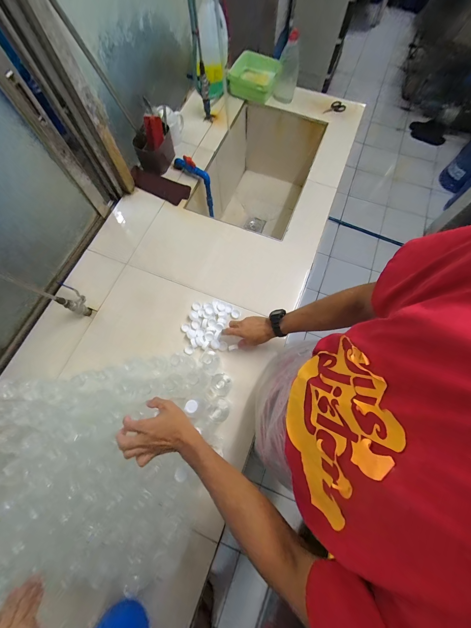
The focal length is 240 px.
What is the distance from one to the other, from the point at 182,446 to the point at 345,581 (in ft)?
0.988

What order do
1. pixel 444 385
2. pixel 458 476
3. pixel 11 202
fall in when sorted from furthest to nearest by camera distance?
pixel 11 202, pixel 444 385, pixel 458 476

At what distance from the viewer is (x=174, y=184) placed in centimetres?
95.0

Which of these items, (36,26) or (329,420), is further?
(36,26)

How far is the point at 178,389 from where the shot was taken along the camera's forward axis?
568mm

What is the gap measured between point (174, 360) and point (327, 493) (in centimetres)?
40.6

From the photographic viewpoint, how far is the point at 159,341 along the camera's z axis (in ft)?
2.578

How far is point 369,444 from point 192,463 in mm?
327

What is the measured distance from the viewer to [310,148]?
1212 millimetres

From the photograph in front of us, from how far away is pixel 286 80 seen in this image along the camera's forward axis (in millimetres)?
1019

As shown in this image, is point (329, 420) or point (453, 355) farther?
point (329, 420)

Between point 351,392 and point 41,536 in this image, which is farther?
point 41,536

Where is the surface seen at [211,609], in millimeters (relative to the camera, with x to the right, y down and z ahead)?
(-113, 1413, 1165)

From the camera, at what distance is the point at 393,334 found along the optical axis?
26.7 centimetres

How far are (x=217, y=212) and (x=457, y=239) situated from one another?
1169 mm

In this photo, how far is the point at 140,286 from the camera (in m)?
0.831

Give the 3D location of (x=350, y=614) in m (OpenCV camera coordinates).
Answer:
(0.111, 0.290, 0.235)

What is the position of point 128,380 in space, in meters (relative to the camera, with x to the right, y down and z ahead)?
(-0.251, 0.157, 0.573)

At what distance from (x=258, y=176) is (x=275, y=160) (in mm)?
139

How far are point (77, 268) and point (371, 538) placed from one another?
3.242ft

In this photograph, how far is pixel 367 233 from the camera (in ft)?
6.099

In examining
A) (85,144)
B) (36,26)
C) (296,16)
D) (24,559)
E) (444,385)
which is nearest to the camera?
(444,385)

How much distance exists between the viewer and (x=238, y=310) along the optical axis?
0.798 metres
